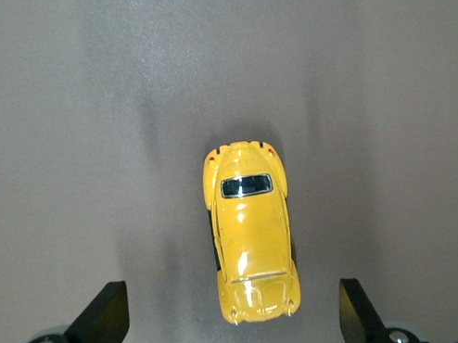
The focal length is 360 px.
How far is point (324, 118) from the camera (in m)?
0.22
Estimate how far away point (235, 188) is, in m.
0.19
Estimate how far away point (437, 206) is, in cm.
23.3
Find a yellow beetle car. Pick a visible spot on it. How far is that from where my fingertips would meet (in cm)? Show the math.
Where the fingertips would meet: pixel (235, 285), depth ≈ 16.4 cm
Yellow beetle car: pixel (245, 184), depth ≈ 19.0 cm
Forward = object depth − fingertip depth = 19.0 − 16.4 = 2.6 cm
Right of the fingertips ≈ 0.4 cm
Down from the fingertips ≈ -4.4 cm
Distance = √(forward² + right² + down²) = √(2.6² + 0.4² + (-4.4)²) = 5.1 cm
